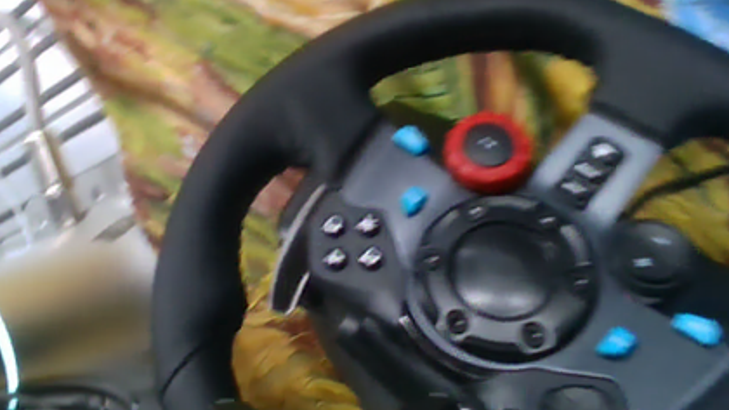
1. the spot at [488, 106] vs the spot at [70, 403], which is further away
spot at [70, 403]
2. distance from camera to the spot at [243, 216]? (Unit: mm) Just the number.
324
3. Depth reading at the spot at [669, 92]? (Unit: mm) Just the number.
309
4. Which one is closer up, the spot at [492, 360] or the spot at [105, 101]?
spot at [492, 360]
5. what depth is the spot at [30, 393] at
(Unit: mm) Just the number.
517
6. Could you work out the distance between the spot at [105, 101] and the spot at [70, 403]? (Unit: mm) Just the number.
236
